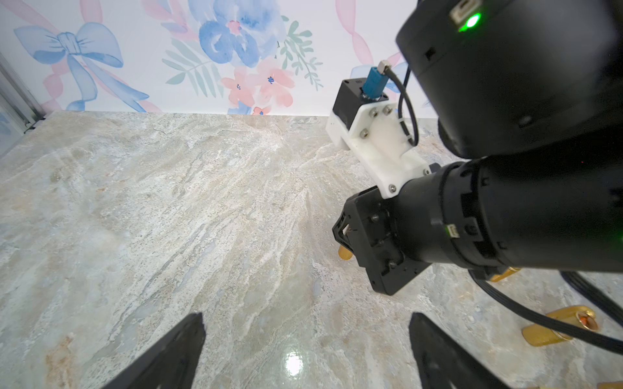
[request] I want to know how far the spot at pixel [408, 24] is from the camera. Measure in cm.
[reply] Looks like 8.0 cm.
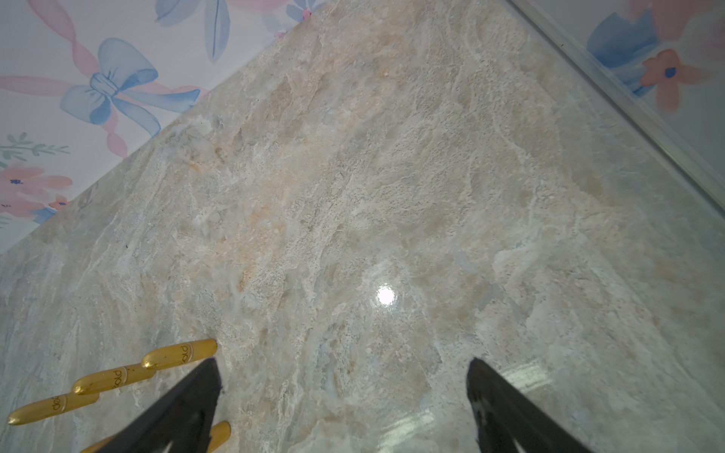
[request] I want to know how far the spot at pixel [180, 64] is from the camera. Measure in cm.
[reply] Looks like 36.8 cm.
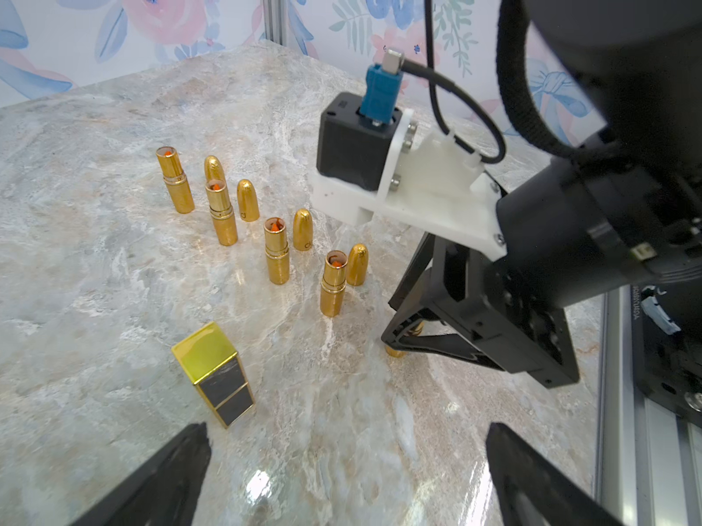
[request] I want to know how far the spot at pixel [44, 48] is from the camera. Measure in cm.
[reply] Looks like 39.6 cm.
